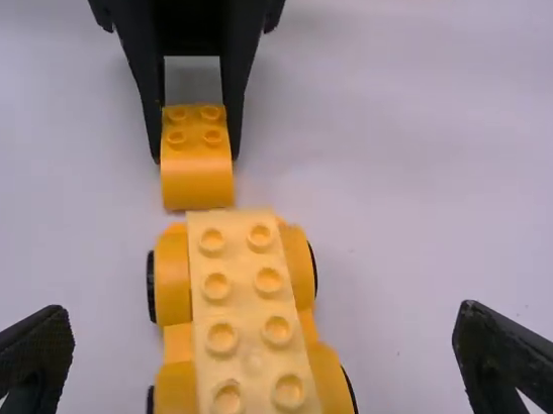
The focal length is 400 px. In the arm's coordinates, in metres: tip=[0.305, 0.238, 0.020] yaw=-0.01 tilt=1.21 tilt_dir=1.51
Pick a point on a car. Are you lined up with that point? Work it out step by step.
Car: pixel (249, 338)
Going straight down, the gripper lands at: (253, 355)
Error right in the picture ≈ -0.001 m
Error up in the picture ≈ 0.004 m
Picture right, in the arm's axes = (cos(yaw), sin(yaw)) = (cos(-0.01), sin(-0.01)) = (1.000, -0.010)
Picture up, in the arm's axes = (-sin(yaw), cos(yaw)) = (0.010, 1.000)
Move = error right × picture right + error up × picture up = -0.001 × (1.000, -0.010) + 0.004 × (0.010, 1.000) = (-0.001, 0.004) m
Target = tip + move = (0.305, 0.238) + (-0.001, 0.004) = (0.304, 0.242) m
Distance to move = √((-0.001)² + 0.004²) = 0.004 m
Lined up (within 0.02 m)? 0.004 < 0.02, so yes
